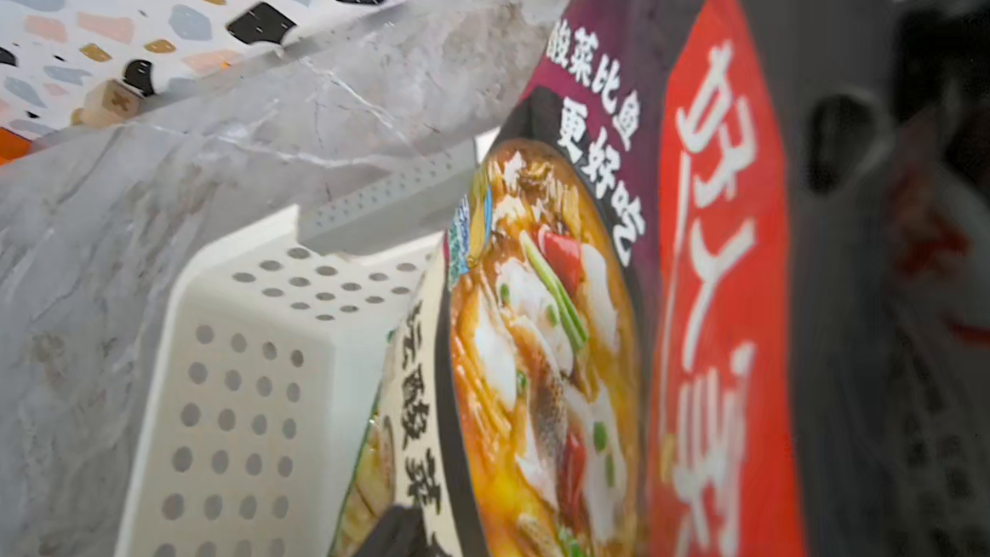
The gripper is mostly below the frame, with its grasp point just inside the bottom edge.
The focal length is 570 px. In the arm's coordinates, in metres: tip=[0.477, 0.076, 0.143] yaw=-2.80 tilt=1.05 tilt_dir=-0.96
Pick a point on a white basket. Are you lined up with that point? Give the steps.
White basket: at (278, 324)
Going straight down, the gripper lands at: (702, 549)
Error right in the image ~ -0.173 m
Error up in the image ~ 0.085 m
Image right, in the arm's axes = (cos(yaw), sin(yaw)) = (cos(-2.80), sin(-2.80)) = (-0.942, -0.335)
Image up, in the arm's axes = (-sin(yaw), cos(yaw)) = (0.335, -0.942)
Move = error right * image right + error up * image up = -0.173 * (-0.942, -0.335) + 0.085 * (0.335, -0.942) = (0.191, -0.022) m
Target = tip + move = (0.477, 0.076) + (0.191, -0.022) = (0.668, 0.054) m
Distance to move = sqrt(0.191**2 + (-0.022)**2) = 0.192 m
Lined up (within 0.02 m)? 0.192 >= 0.02, so no
